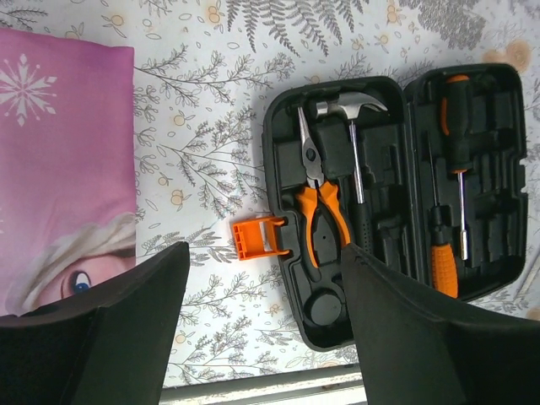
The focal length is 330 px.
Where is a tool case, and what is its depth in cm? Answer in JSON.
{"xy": [392, 137], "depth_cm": 31.9}
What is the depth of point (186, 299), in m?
0.308
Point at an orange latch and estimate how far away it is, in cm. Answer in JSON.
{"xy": [248, 232], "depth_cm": 31.0}
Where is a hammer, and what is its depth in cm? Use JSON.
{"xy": [348, 105], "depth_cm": 30.3}
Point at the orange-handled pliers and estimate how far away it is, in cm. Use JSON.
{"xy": [317, 189], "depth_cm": 31.0}
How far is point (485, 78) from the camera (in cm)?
34.9
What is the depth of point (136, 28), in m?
0.265
